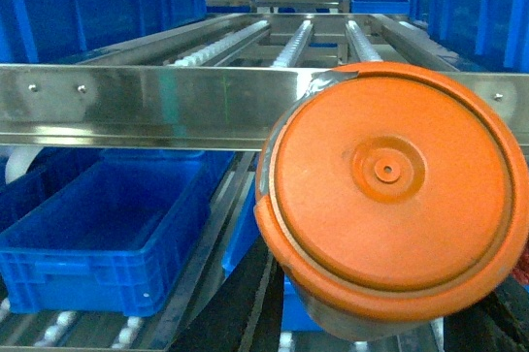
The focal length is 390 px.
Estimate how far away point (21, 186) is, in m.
1.005
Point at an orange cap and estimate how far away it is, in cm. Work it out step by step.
Position in the image: (395, 211)
Endpoints: (282, 128), (512, 265)
Size in pixels = sqrt((512 - 282)^2 + (265 - 128)^2) = 268 px
Actual size: about 4.4 cm
Depth = focal length * actual size / size in pixels = 390 * 4.4 / 268 = 6.4 cm
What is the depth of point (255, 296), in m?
0.065
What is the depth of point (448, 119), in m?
0.067
